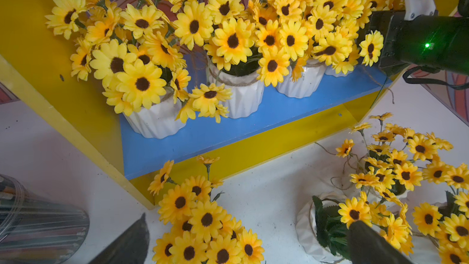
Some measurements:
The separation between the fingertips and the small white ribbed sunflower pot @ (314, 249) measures 29 cm.
